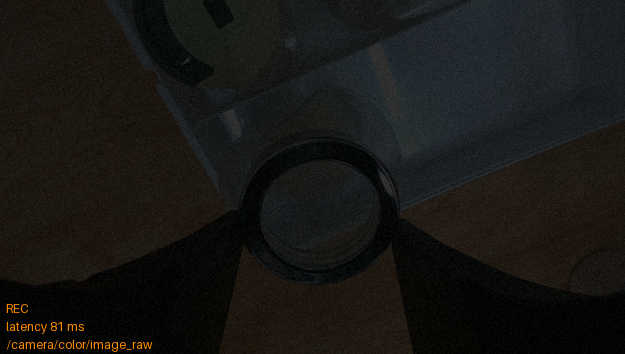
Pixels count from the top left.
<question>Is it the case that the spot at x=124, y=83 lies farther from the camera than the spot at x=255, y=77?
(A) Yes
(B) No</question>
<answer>A</answer>
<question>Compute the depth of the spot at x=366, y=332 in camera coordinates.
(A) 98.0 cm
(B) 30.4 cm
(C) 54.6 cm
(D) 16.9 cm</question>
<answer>B</answer>
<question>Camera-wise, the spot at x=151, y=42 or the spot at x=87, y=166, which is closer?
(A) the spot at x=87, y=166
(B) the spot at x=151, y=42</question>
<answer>B</answer>
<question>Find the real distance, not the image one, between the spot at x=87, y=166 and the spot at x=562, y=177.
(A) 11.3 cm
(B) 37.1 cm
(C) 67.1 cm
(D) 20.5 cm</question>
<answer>B</answer>
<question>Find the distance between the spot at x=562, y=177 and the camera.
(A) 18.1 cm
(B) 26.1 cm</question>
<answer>B</answer>
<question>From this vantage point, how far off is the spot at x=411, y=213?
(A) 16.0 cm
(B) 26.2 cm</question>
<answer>B</answer>
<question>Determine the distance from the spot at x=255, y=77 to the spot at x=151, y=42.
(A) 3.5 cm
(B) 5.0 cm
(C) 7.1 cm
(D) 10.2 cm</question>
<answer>A</answer>
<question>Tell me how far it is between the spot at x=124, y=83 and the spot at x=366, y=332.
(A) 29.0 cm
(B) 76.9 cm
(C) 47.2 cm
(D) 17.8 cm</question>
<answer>A</answer>
